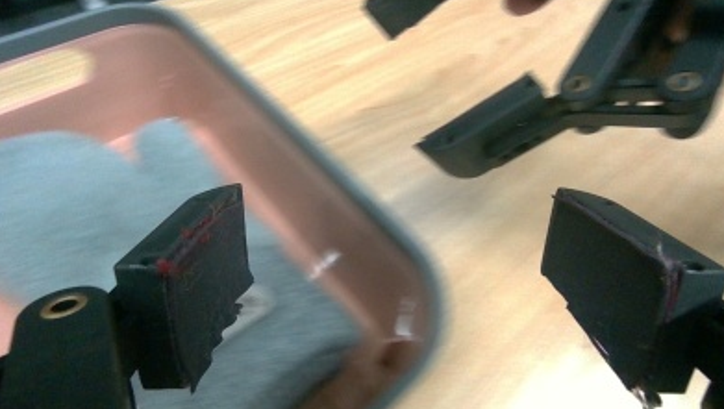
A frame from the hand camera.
**Question:** How far from the camera would you say point <91, 84> is? Give it in centimeters.
**Answer:** 25.2

**Question:** Which of point <534, 126> or point <423, 124> is the shorter distance from the camera?
**Answer:** point <534, 126>

**Question:** Is it the case that point <182, 221> is closer to the camera than point <484, 391>? Yes or no?
**Answer:** yes

**Question:** Estimate the distance between the camera and point <113, 80>. Give it in centimeters.
**Answer:** 26.0

**Question:** What's the z-distance of point <226, 158> from the camera? Give it in centimeters.
**Answer:** 28.6

**Question:** Give the 3D distance separating point <226, 158> and point <182, 221>. Give it in centimeters.
**Answer:** 22.4

